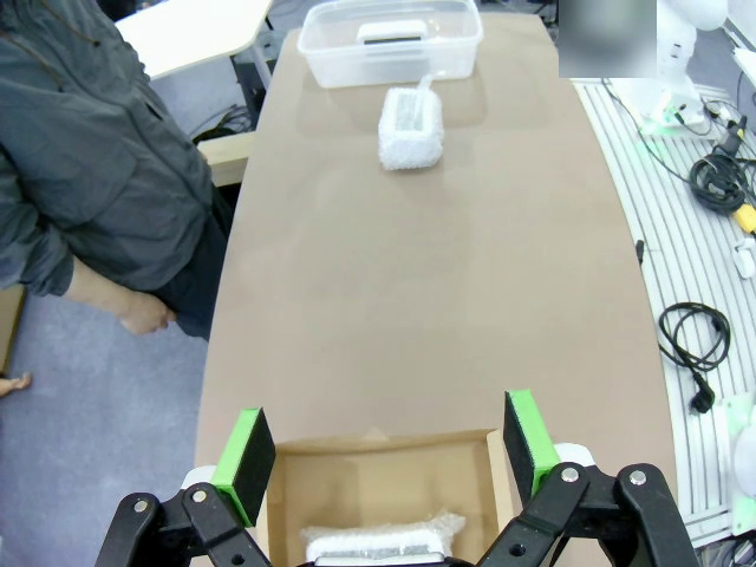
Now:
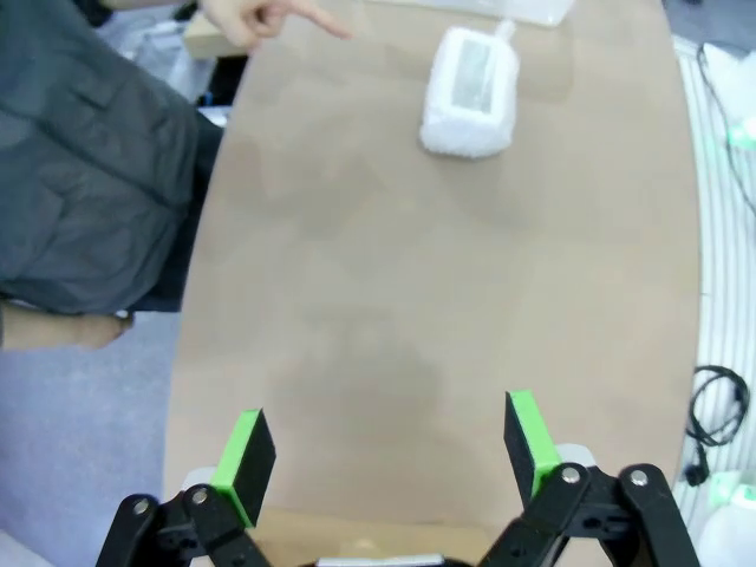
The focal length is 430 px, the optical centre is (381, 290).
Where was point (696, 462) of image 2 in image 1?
[698, 390]
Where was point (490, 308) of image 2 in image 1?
[452, 261]
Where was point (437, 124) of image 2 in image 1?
[389, 146]
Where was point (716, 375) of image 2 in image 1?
[688, 311]
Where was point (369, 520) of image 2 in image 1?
[383, 450]
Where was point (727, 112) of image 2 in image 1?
[633, 113]
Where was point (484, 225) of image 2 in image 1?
[437, 209]
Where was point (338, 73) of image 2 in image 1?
[318, 137]
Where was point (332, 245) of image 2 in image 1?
[327, 241]
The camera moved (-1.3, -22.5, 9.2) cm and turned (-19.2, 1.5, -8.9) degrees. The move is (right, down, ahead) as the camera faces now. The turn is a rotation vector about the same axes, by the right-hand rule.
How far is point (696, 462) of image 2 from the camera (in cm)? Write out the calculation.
Same point in image 1: (698, 390)
Lens distortion: too large to triangulate
Estimated depth ≈ 50.8 cm
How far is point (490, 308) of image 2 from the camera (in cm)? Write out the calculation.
Same point in image 1: (452, 261)
Lens distortion: small
Without the rotation = (452, 261) rotated by (19.2, -1.5, 8.9) degrees = (461, 120)
Parallax in y = 120 - 308 = -188 px
Pixels from centre = 120 - 290 = -170 px
Depth = (focal length * move down - pixels from centre * move ahead) / parallax = (430 * (-22.5) - (-170) * 9.2) / (-188) = (-9675 - (-1564)) / (-188) = -8111 / (-188) = 43.1 cm
